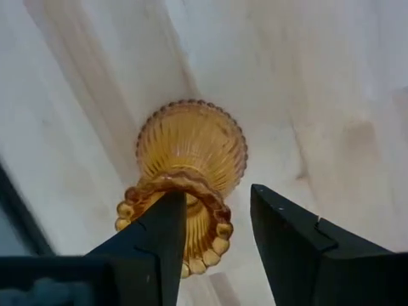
[INFO] left-right and up-down from the tool axis to the squat holder near (191, 161): 1.3 centimeters left, 0.8 centimeters up
[INFO] the squat holder near (191, 161) z-depth: 12.3 centimeters
